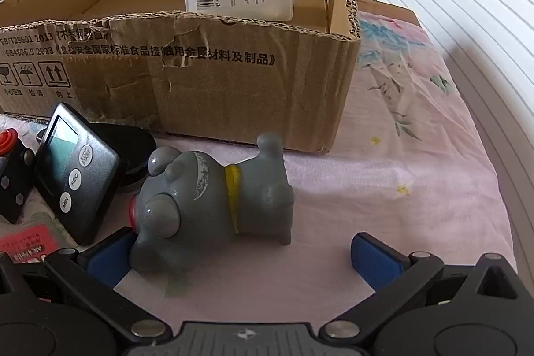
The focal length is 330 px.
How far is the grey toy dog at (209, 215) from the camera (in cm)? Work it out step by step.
Physical size ~ 4.0 cm
Edge pixels: (201, 152), (214, 251)
Apparent size = sqrt((214 - 201)**2 + (251 - 152)**2) = 100 px
Distance = focal length * physical size / apparent size = 330 * 4.0 / 100 = 13.2 cm
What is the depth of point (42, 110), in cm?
19.2
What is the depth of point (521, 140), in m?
0.269
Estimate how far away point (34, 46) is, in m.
0.150
